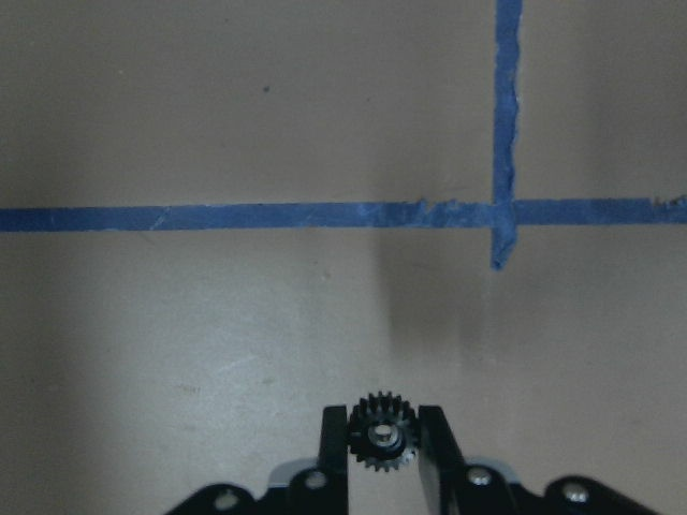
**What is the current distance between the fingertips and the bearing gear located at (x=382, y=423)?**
0.8 cm

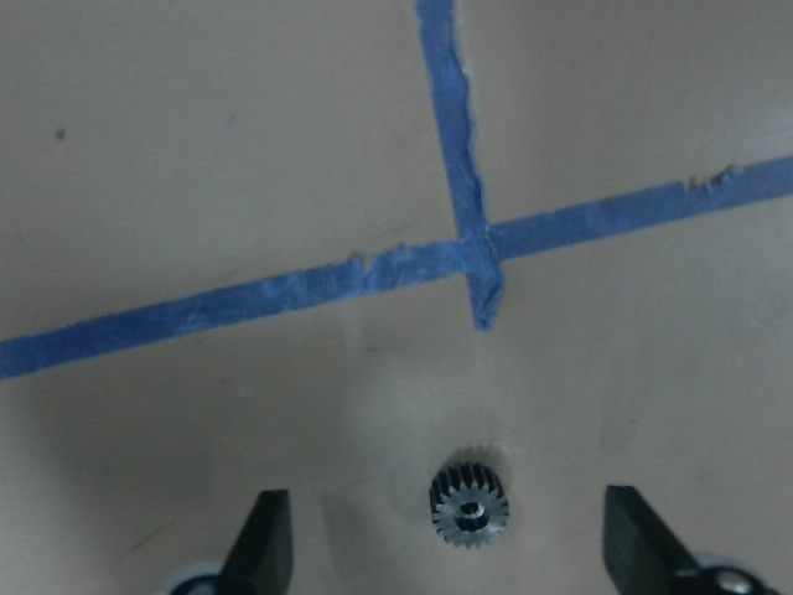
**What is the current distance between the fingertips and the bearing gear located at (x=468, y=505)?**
0.7 cm

